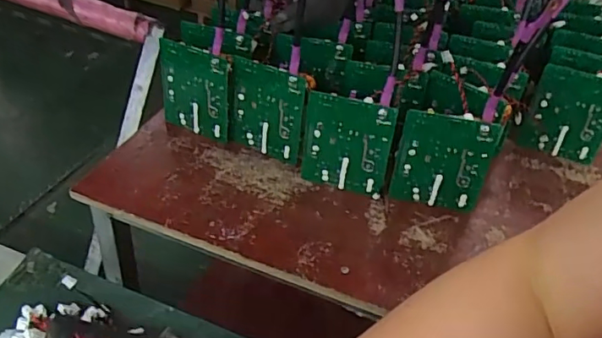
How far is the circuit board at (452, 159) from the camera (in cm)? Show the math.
Opposite edges: (397, 151), (489, 170)
Actual span ≈ 13.0 cm
Span in the image = sqrt((489 - 397)^2 + (170 - 151)^2) = 94 px
Focal length ≈ 530 px
Distance = focal length * actual span / span in the image = 530 * 13.0 / 94 = 73.3 cm
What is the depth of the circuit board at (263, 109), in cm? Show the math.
Opposite edges: (233, 56), (295, 163)
Actual span ≈ 18.5 cm
Span in the image = sqrt((295 - 233)^2 + (163 - 56)^2) = 124 px
Distance = focal length * actual span / span in the image = 530 * 18.5 / 124 = 79.1 cm
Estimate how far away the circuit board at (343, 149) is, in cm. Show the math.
Opposite edges: (356, 99), (338, 189)
Actual span ≈ 12.9 cm
Span in the image = sqrt((356 - 338)^2 + (189 - 99)^2) = 92 px
Distance = focal length * actual span / span in the image = 530 * 12.9 / 92 = 74.3 cm
